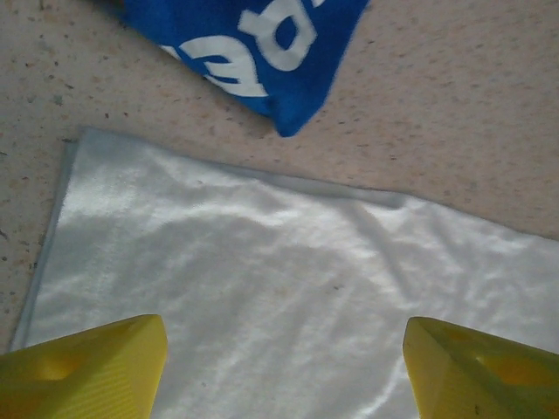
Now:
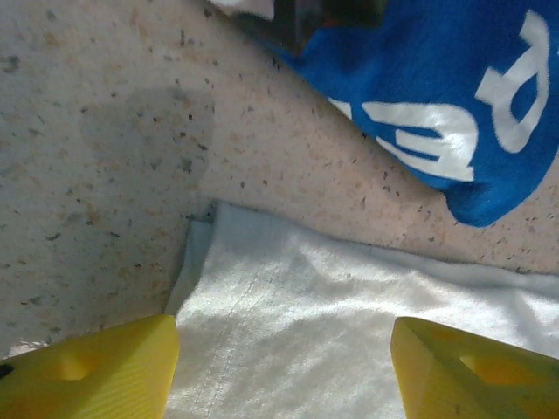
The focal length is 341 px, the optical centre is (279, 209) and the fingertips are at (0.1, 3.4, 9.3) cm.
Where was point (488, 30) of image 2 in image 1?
out of view
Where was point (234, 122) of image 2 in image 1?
[93, 68]
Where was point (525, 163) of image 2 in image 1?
[298, 79]
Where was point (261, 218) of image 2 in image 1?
[119, 136]
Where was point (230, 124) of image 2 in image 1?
[90, 69]
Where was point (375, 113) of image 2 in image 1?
[189, 52]
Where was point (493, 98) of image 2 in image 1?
[255, 31]
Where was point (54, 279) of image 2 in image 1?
out of view
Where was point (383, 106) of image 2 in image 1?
[189, 44]
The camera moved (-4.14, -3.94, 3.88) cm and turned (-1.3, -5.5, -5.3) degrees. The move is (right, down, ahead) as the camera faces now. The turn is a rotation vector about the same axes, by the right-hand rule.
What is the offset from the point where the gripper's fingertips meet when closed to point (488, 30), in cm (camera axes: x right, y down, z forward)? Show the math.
Same point in image 1: out of view, so can't triangulate
Depth: about 7.4 cm
Right of the camera = (x - centre x) * depth / focal length = (488 - 279) * 7.4 / 341 = 4.5 cm
Down from the camera = (y - centre y) * depth / focal length = (30 - 209) * 7.4 / 341 = -3.9 cm
Offset = (right, down, depth) - fingertips = (4.5, -3.9, 7.4) - (0.1, 3.4, 9.3) = (4.4, -7.3, -1.9) cm
Is that point where the fingertips would close? no
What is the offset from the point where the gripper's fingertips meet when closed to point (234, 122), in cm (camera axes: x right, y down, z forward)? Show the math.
Same point in image 1: (93, 68)
Lens distortion: small
Without the rotation = (93, 68) rotated by (1.3, 5.5, 5.3) degrees = (145, 51)
Disparity in x = 145 - 234 = -89 px
Pixels from centre = 145 - 279 = -134 px
Depth = (focal length * move right - pixels from centre * move ahead) / disparity = (341 * (-4.14) - (-134) * 3.88) / (-89) = (-1411.74 - (-519.92)) / (-89) = -891.82 / (-89) = 10.0 cm
Right of the camera = (x - centre x) * depth / focal length = (234 - 279) * 10.0 / 341 = -1.3 cm
Down from the camera = (y - centre y) * depth / focal length = (122 - 209) * 10.0 / 341 = -2.6 cm
Offset = (right, down, depth) - fingertips = (-1.3, -2.6, 10.0) - (0.1, 3.4, 9.3) = (-1.4, -6.0, 0.7) cm
Is that point where the fingertips would close? no
